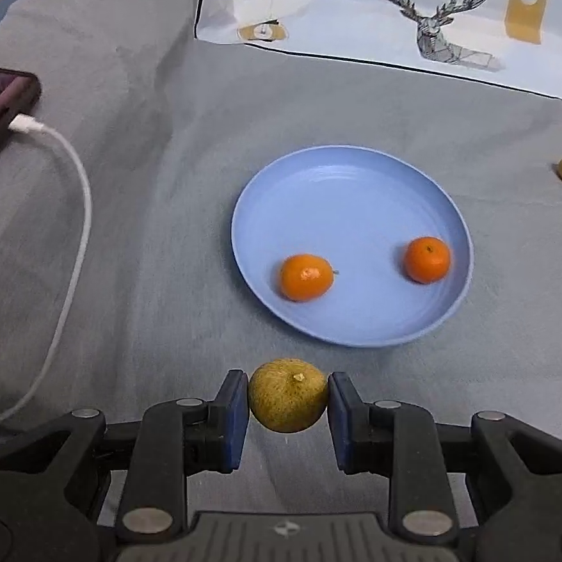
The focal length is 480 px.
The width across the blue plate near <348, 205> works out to 0.19 metres.
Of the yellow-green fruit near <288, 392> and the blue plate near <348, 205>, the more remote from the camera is the blue plate.
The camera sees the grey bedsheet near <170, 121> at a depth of 0.42 metres.
